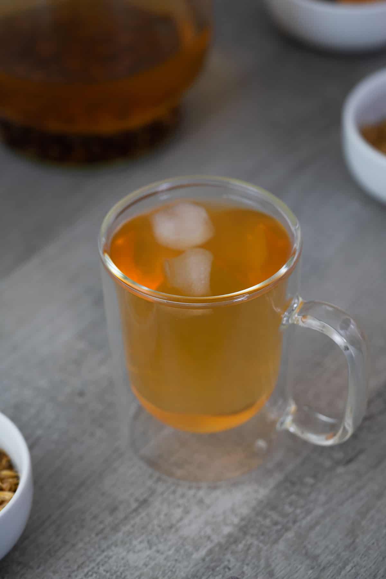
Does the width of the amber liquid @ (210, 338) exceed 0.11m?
no
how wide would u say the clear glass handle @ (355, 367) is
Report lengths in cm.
3.3
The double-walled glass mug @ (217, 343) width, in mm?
99
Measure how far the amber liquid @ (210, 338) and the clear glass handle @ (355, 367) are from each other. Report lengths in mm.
60
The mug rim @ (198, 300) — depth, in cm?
42.0
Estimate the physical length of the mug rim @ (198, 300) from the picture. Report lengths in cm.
8.3
